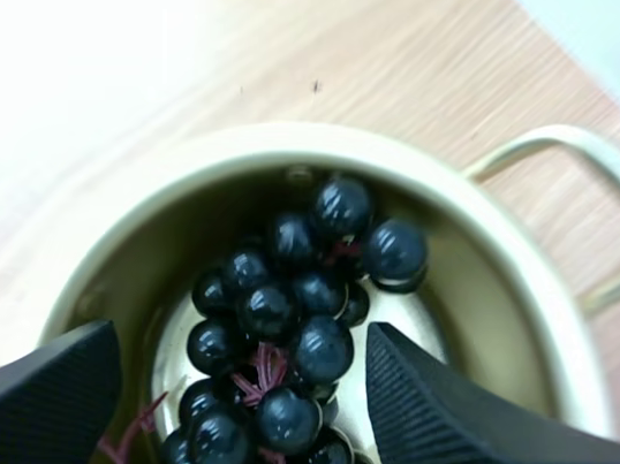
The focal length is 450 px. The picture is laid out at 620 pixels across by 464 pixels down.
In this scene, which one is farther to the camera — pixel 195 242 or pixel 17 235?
pixel 17 235

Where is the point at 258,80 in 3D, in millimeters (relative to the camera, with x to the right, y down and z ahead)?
(-25, -75, 217)

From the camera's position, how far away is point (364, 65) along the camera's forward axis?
0.220m

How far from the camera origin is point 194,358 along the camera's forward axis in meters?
0.153

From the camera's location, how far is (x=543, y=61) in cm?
22.2

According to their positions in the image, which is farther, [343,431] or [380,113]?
[380,113]

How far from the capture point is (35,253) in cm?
19.6

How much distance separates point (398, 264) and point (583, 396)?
5.7 centimetres

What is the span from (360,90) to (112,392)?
169 mm

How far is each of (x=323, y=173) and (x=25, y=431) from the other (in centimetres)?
9.6

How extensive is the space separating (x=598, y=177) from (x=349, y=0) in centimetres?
14.8

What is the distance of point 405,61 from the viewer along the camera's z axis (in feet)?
0.724

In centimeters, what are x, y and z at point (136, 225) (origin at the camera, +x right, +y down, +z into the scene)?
(-5.1, -0.2, 12.9)

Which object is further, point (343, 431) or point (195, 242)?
point (343, 431)

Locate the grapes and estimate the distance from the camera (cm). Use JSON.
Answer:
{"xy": [293, 325], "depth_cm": 14.2}

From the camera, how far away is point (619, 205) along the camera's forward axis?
8.09 inches

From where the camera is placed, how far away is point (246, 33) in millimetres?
223

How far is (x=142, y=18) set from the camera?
224 millimetres
